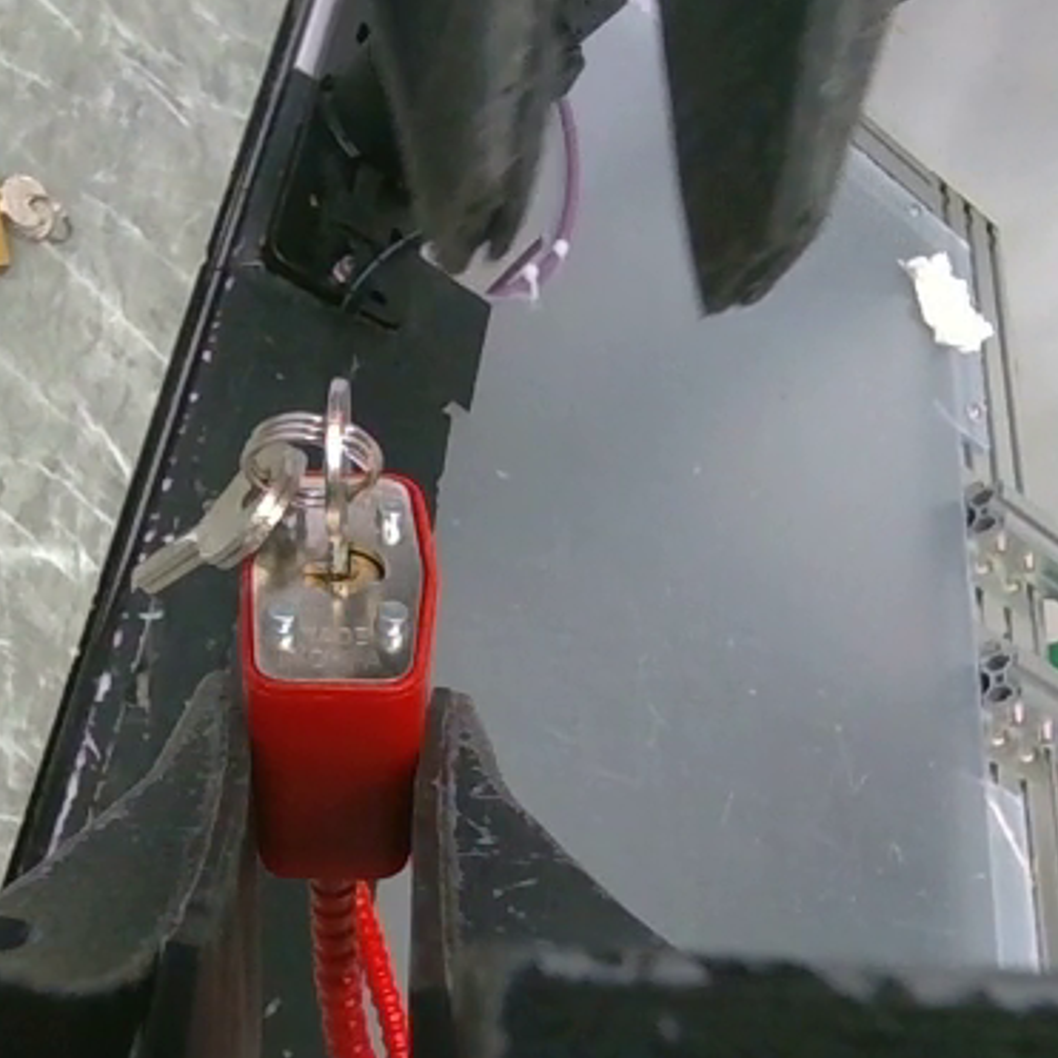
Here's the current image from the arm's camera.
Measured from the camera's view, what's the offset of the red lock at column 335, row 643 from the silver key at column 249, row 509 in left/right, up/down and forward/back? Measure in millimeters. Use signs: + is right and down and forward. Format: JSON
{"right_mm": 9, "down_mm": 13, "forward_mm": -8}
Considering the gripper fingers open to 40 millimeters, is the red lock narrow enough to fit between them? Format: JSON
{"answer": true}
